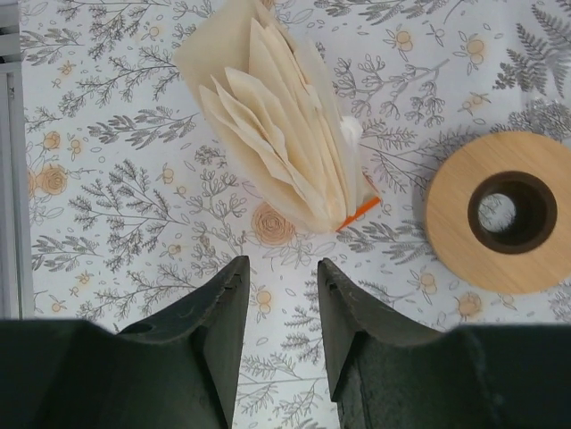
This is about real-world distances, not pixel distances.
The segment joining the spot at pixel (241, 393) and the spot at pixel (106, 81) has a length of 31.5 centimetres.
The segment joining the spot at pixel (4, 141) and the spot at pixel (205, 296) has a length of 38.9 centimetres.
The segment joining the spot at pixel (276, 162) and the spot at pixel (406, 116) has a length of 14.2 centimetres.
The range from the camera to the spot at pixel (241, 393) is 31.0 centimetres.
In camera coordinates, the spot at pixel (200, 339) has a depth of 6.7 centimetres.
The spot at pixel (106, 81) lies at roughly 32.8 centimetres from the camera.
